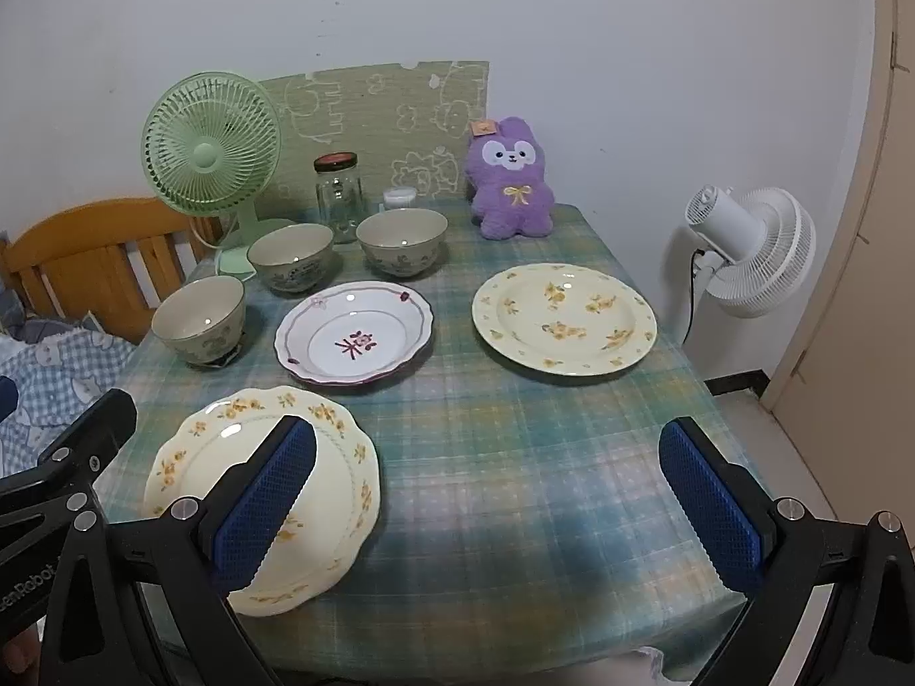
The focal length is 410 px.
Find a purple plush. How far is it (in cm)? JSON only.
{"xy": [509, 177], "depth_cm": 64.2}
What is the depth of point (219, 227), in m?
0.71
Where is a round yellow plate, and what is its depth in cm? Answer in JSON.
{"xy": [564, 317], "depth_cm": 48.5}
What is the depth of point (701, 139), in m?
0.76
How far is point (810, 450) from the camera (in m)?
1.00
